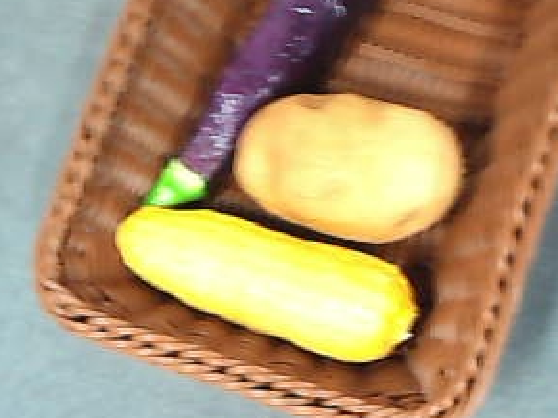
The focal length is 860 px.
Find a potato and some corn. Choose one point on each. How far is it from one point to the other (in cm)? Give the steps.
Potato: at (348, 167), depth ≈ 33.8 cm
Corn: at (271, 282), depth ≈ 35.3 cm
Offset in the image plane ≈ 5.4 cm
Depth offset = 35.3 - 33.8 = 1.5 cm
Distance = sqrt(offset in the image plane^2 + depth offset^2) = sqrt(5.4^2 + 1.5^2) = 5.6 cm
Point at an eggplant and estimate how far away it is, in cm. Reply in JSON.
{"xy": [290, 35], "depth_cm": 36.9}
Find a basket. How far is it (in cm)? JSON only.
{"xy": [441, 22], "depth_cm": 40.5}
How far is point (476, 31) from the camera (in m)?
0.402
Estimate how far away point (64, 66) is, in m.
0.442
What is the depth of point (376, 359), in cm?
35.7
